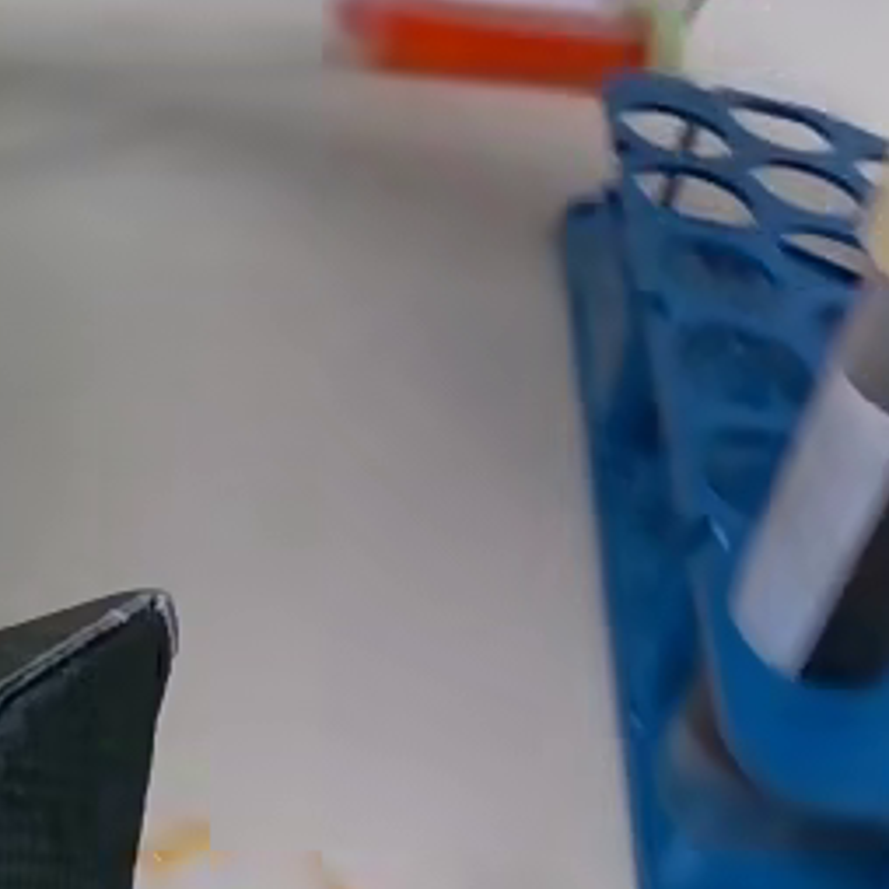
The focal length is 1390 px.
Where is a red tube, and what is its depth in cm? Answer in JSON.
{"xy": [477, 36], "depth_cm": 43.5}
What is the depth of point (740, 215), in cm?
33.4
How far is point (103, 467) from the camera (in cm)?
26.7
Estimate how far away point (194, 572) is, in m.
0.252
